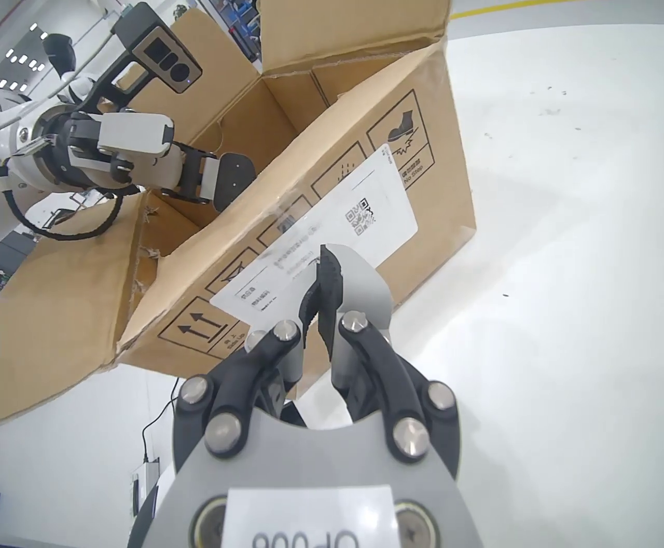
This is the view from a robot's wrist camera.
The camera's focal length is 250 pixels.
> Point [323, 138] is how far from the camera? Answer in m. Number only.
0.136
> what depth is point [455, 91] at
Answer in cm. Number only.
33.0
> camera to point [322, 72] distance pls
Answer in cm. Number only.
21.7
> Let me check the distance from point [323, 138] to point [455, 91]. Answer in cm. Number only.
32.0
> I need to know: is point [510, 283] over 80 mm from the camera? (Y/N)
Y
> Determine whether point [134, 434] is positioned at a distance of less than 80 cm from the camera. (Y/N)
N
